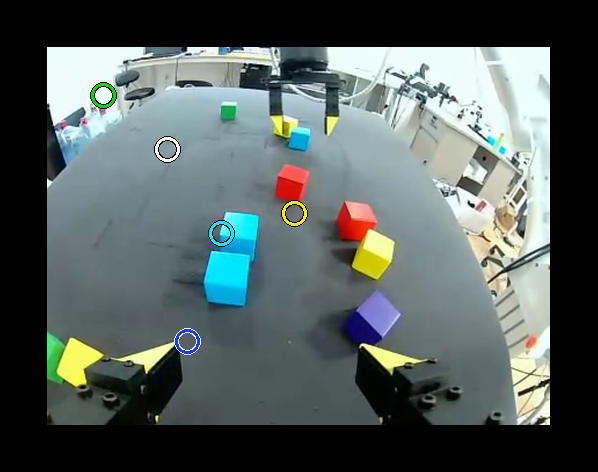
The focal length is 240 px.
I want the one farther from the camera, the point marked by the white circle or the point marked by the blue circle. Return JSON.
{"estimate": "point marked by the white circle"}
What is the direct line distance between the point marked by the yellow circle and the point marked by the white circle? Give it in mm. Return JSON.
{"estimate_mm": 233}
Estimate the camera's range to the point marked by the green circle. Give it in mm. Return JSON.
{"estimate_mm": 1619}
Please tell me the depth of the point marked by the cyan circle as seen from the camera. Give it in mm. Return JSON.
{"estimate_mm": 192}
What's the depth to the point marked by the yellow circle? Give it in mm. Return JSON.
{"estimate_mm": 275}
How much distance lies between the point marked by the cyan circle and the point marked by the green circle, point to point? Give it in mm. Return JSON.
{"estimate_mm": 2846}
